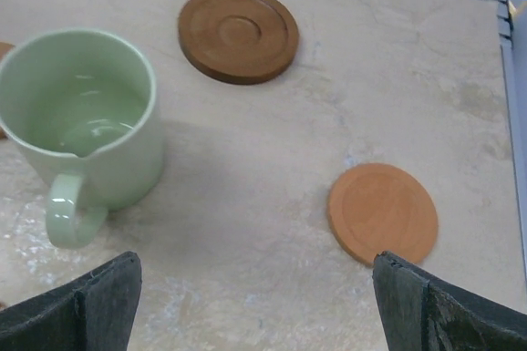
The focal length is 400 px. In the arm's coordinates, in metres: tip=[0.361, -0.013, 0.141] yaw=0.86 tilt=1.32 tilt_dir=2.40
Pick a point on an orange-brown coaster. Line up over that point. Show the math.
Orange-brown coaster: pixel (382, 212)
Where the gripper would land: (233, 320)
Gap right in the image ≈ 0.113 m
Gap up in the image ≈ 0.084 m
Image right, in the arm's axes = (cos(yaw), sin(yaw)) = (cos(0.86), sin(0.86)) = (0.652, 0.758)
Image up, in the arm's axes = (-sin(yaw), cos(yaw)) = (-0.758, 0.652)
Move = gap right × image right + gap up × image up = 0.113 × (0.652, 0.758) + 0.084 × (-0.758, 0.652) = (0.010, 0.140) m
New position = tip + move = (0.361, -0.013) + (0.010, 0.140) = (0.371, 0.127) m
Length of the move = √(0.010² + 0.140²) = 0.140 m
Lined up before the move (within 0.02 m)? 0.140 ≥ 0.02, so no
